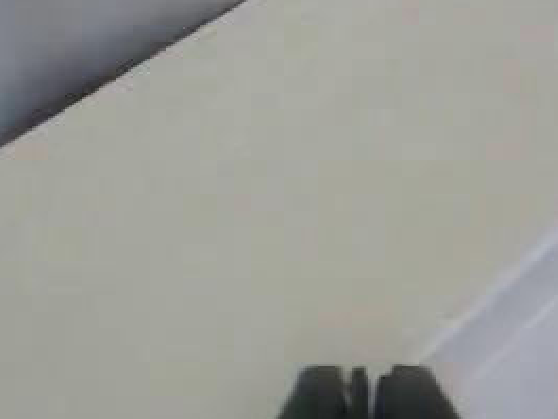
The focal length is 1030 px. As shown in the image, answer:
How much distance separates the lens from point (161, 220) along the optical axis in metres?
0.389

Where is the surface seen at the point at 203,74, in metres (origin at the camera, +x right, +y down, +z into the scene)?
(-0.031, -0.055, 0.430)

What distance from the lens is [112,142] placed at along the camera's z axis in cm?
41.0

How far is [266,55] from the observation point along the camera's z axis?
43.6 centimetres

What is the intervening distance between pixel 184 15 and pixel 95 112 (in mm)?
59

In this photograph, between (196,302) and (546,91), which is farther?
(546,91)

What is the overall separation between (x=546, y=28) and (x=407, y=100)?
76mm

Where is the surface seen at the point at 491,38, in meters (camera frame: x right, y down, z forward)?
(0.092, -0.074, 0.441)

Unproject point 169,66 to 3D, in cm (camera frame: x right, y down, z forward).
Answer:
(-4.5, -5.9, 43.3)

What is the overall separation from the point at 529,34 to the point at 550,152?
0.066 meters

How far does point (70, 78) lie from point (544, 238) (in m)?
0.195

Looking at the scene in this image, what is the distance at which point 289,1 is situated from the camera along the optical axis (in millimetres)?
455

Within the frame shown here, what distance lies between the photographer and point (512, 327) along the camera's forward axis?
35.6 cm

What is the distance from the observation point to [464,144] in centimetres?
40.8

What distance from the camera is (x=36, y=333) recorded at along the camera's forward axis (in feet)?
1.189

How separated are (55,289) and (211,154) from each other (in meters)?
0.079

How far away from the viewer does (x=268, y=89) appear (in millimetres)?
426

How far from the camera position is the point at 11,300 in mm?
370

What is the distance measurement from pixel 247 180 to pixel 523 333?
12.0cm
